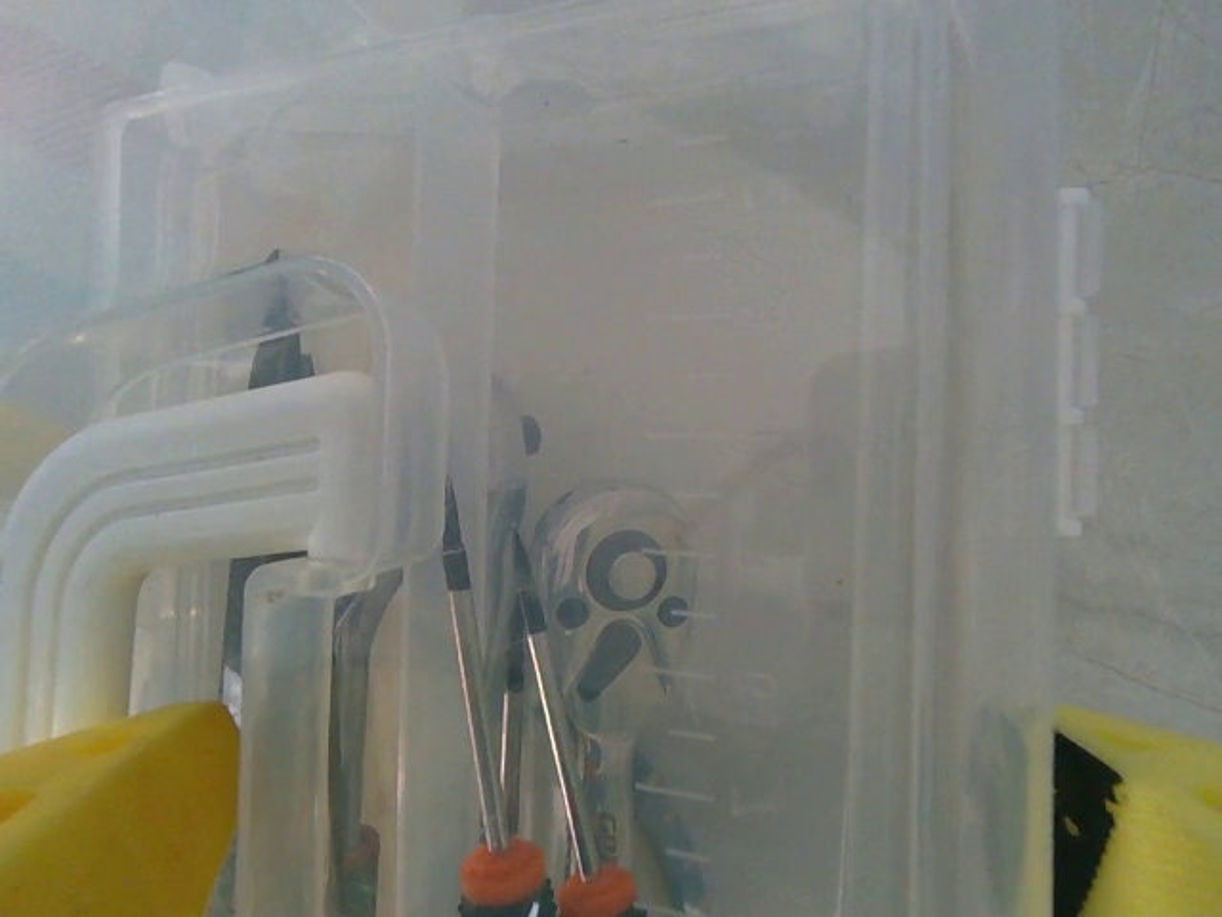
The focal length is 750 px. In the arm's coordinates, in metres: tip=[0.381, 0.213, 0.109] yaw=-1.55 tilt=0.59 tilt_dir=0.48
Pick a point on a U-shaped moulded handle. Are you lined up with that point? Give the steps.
U-shaped moulded handle: at (249, 472)
Spot straight below the gripper: (717, 635)
Offset right in the picture ≈ -0.033 m
Offset up in the picture ≈ 0.034 m
Picture right, in the arm's axes = (cos(yaw), sin(yaw)) = (cos(-1.55), sin(-1.55)) = (0.021, -1.000)
Picture up, in the arm's axes = (-sin(yaw), cos(yaw)) = (1.000, 0.021)
Move = offset right × picture right + offset up × picture up = -0.033 × (0.021, -1.000) + 0.034 × (1.000, 0.021) = (0.033, 0.034) m
Target = tip + move = (0.381, 0.213) + (0.033, 0.034) = (0.414, 0.247) m
Length of the move = √(0.033² + 0.034²) = 0.047 m
Lined up (within 0.02 m)? 0.047 ≥ 0.02, so no
